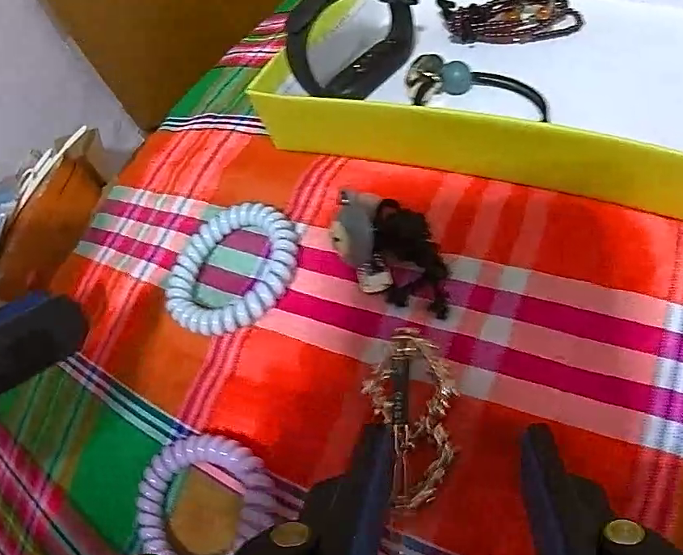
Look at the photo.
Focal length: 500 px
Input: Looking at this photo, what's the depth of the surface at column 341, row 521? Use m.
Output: It's 0.081 m away.
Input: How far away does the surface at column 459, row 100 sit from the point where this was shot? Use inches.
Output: I'd estimate 7.4 in.
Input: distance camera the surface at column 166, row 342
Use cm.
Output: 18.2 cm or so.
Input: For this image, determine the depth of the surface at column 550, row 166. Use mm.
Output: 142 mm.
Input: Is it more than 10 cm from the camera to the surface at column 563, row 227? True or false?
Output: True.
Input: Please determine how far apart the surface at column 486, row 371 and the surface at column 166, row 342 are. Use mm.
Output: ~119 mm
